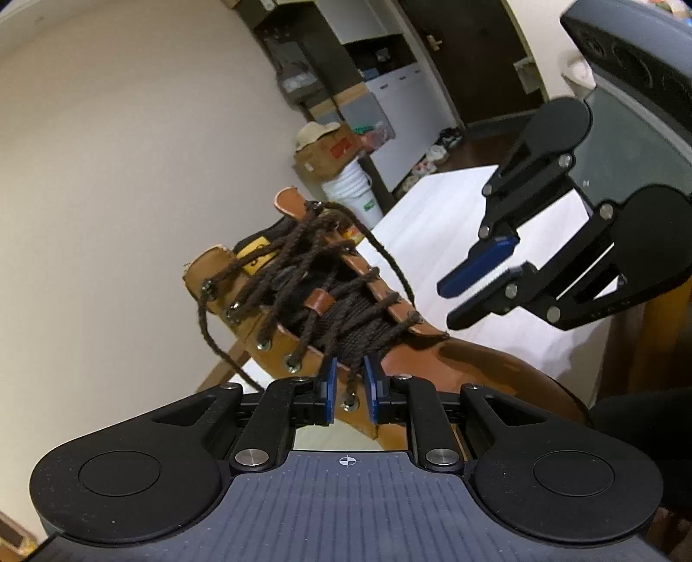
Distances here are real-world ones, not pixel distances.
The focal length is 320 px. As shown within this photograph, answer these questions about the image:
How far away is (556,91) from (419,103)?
1.54 m

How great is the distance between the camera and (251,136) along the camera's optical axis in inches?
73.45

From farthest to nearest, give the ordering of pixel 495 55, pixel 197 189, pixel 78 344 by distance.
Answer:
pixel 495 55 > pixel 197 189 > pixel 78 344

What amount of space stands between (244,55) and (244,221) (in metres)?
1.20

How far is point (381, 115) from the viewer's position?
2.21m

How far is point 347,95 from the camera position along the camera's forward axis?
2.21 meters

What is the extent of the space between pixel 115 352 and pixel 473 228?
68.99 inches

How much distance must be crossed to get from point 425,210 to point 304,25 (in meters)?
2.37

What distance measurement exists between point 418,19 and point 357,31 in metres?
0.97

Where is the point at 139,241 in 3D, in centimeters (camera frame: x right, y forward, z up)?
(-108.1, 145.7, 22.6)

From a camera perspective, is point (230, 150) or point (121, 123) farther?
point (230, 150)

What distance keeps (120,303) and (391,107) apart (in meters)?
2.34

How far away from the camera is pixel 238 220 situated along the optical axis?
185.6 cm

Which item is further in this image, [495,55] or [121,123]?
[495,55]

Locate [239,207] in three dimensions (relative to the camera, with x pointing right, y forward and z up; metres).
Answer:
(-0.634, 1.858, 0.463)

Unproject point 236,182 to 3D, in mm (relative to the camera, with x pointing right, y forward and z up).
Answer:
(-654, 1828, 616)

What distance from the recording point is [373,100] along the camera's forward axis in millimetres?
2160

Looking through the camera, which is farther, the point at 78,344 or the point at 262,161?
the point at 262,161

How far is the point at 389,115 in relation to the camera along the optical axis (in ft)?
7.54

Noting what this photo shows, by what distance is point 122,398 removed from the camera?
1.40 meters

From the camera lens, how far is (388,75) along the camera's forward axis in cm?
230.8

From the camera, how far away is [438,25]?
2358 millimetres

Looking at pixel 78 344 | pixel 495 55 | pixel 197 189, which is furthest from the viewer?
pixel 495 55
